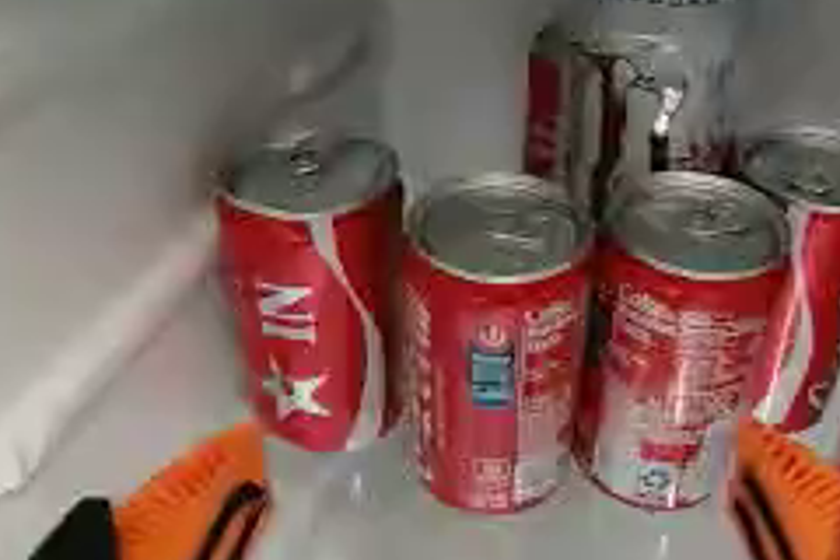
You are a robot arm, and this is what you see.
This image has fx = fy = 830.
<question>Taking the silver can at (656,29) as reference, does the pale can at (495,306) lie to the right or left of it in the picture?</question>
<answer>left</answer>
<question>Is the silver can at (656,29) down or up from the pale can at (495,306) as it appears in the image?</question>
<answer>up</answer>
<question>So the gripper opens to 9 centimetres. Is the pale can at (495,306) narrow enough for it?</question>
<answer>Yes.</answer>
